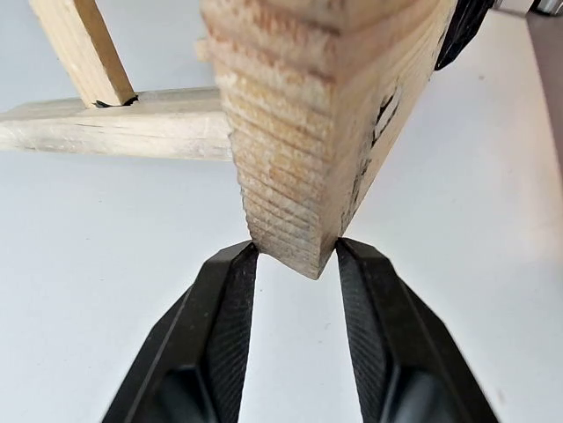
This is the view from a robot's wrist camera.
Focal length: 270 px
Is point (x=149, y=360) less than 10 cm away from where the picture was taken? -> yes
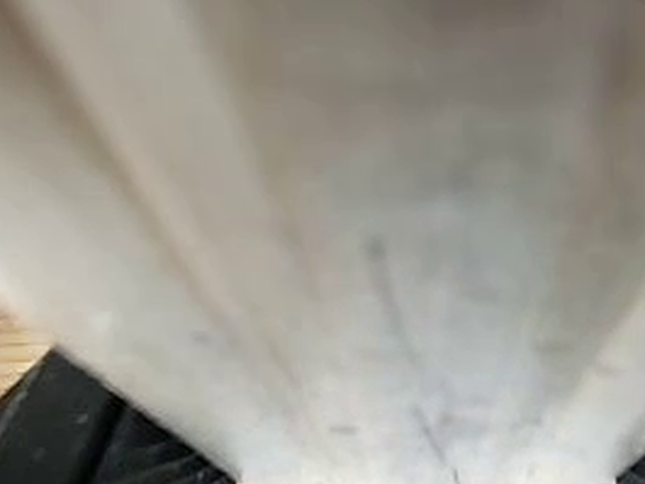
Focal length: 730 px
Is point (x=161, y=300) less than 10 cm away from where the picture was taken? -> yes
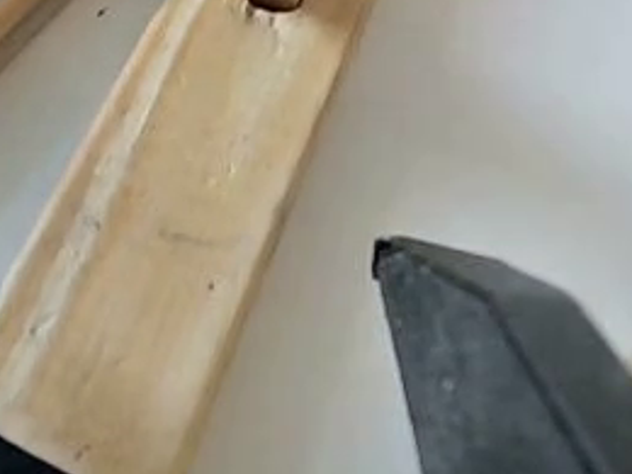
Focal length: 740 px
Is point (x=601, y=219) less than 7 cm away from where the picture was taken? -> no
